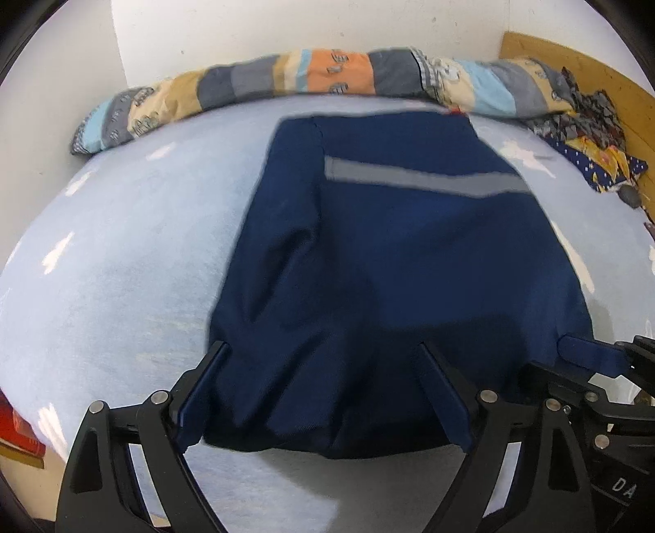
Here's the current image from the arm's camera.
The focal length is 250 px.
<question>At what distance from the camera does pixel (450, 187) appear in cm? No need to be exact. Tell me briefly.</question>
<answer>Close to 17 cm.</answer>
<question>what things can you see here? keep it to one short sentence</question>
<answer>a dark blue piece of fabric with a grey stripe on a light blue sheet, a long patchwork cushion, some bunched patterned cloth and black gripper jaws.</answer>
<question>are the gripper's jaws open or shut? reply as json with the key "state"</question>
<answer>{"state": "open"}</answer>
<question>Which of these is closer to the viewer: pixel (509, 264) or the bed @ (123, 254)? Tell me briefly.</question>
<answer>Pixel (509, 264), by the look of it.</answer>
<question>At what distance from the camera does pixel (300, 215) appear in cm? No need to be exact. Tell me briefly.</question>
<answer>14 cm, roughly.</answer>
<question>distance from camera to pixel (400, 365) in cm? No need to be exact. Tell me briefly.</question>
<answer>Depth: 10 cm.</answer>
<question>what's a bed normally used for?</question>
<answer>sleeping or resting on</answer>
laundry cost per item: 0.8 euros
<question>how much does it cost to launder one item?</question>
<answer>it costs 0.8 euros per item.</answer>
